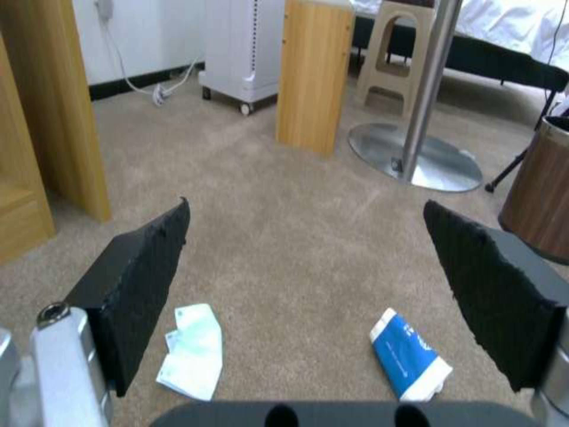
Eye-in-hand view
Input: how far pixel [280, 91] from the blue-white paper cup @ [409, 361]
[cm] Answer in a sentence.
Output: The distance from pixel [280, 91] to the blue-white paper cup @ [409, 361] is 86.1 centimetres.
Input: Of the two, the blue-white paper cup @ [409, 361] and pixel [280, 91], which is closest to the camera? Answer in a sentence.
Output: For the blue-white paper cup @ [409, 361] versus pixel [280, 91], closer to the camera is the blue-white paper cup @ [409, 361].
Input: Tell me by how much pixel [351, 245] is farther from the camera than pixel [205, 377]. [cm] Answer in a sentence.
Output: Compared with pixel [205, 377], pixel [351, 245] is farther from the lens by 30.5 centimetres.
